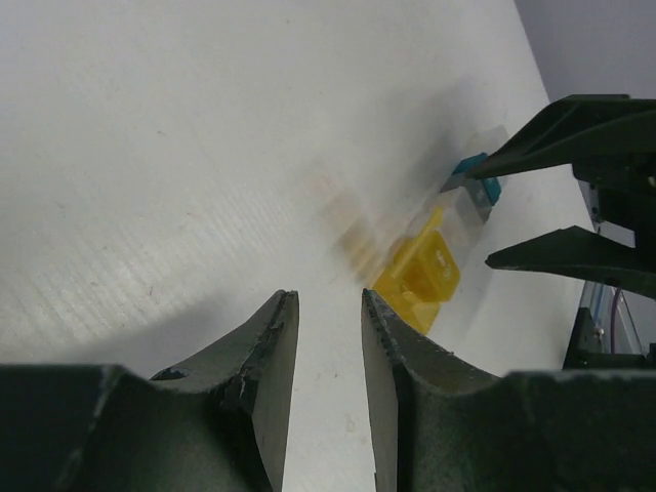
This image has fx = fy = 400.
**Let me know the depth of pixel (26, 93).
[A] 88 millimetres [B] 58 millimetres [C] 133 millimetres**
[C] 133 millimetres

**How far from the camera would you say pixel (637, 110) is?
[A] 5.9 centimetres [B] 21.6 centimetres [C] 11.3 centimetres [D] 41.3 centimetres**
[B] 21.6 centimetres

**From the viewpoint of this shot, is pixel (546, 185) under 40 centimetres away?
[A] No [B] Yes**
[A] No

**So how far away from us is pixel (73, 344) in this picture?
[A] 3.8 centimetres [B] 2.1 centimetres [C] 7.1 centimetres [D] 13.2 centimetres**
[D] 13.2 centimetres

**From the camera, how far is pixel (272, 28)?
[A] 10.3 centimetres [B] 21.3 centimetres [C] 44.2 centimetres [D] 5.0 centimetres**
[B] 21.3 centimetres

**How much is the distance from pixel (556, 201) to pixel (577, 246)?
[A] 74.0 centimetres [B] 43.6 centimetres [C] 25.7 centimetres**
[C] 25.7 centimetres

